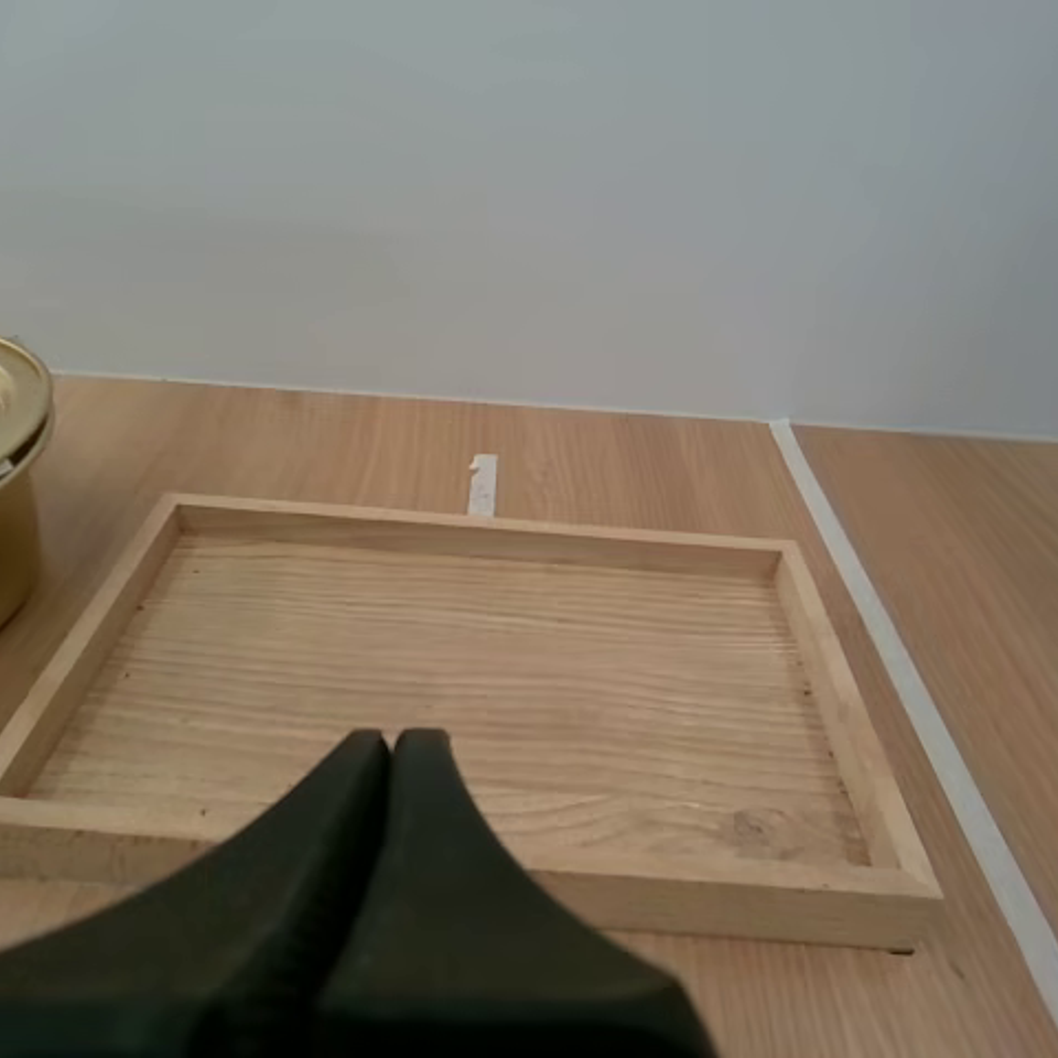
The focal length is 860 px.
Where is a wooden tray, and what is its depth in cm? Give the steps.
Location: (441, 684)
Edge pixels: (38, 681), (879, 749)
Size in the image = √((879 - 38)² + (749 - 681)²) = 844 px
Actual size ≈ 26.0 cm
Depth = focal length × actual size / size in the image = 860 × 26.0 / 844 = 26.5 cm
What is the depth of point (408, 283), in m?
0.445
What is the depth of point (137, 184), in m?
0.421
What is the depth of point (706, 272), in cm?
43.6
